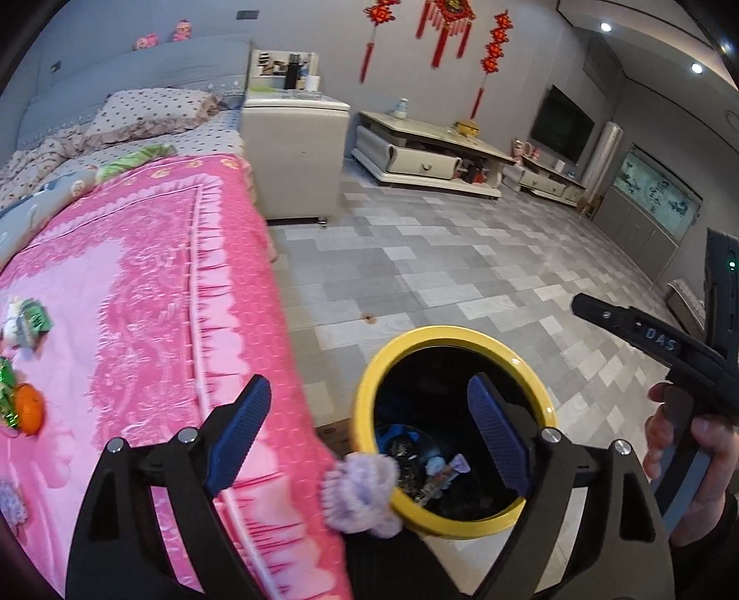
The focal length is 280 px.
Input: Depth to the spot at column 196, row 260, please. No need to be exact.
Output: Its depth is about 30 cm.
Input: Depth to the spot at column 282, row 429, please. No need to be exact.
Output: Its depth is about 20 cm.
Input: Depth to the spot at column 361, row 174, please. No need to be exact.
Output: Its depth is about 204 cm.
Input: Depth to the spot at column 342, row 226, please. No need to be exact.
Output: Its depth is about 140 cm.
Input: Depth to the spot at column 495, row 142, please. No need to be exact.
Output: Its depth is about 270 cm.
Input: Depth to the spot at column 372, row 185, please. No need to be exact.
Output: Its depth is about 190 cm.
